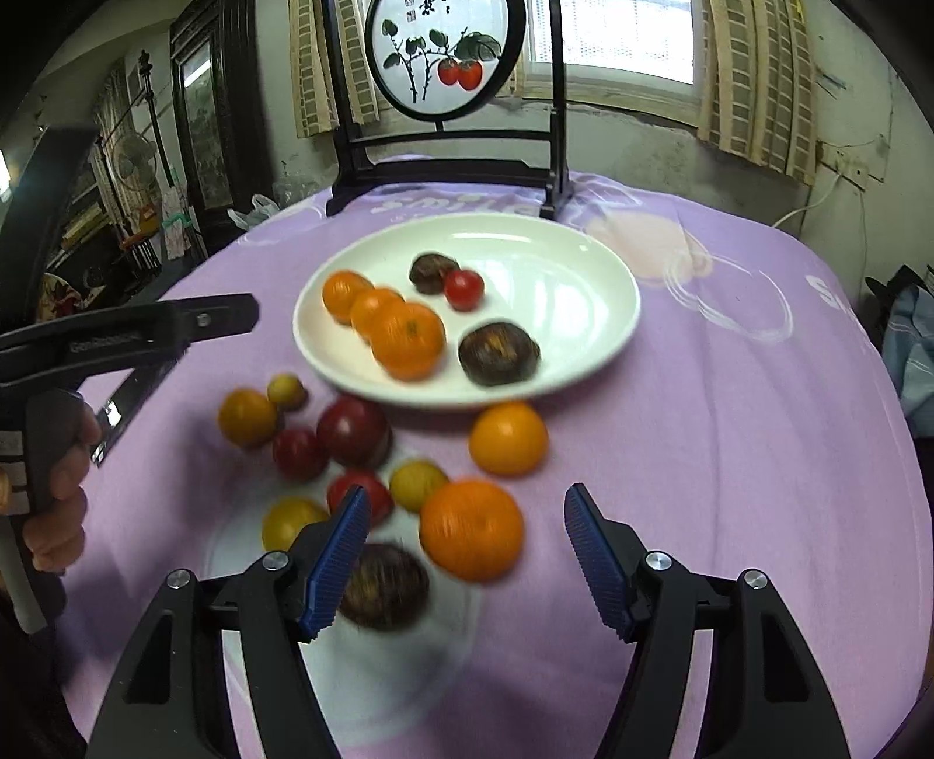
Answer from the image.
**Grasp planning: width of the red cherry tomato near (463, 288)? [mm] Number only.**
29

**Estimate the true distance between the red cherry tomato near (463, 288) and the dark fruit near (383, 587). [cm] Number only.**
20.1

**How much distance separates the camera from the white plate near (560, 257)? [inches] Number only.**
11.9

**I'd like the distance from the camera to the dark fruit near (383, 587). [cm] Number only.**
12.8

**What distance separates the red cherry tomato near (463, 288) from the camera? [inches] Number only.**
9.9

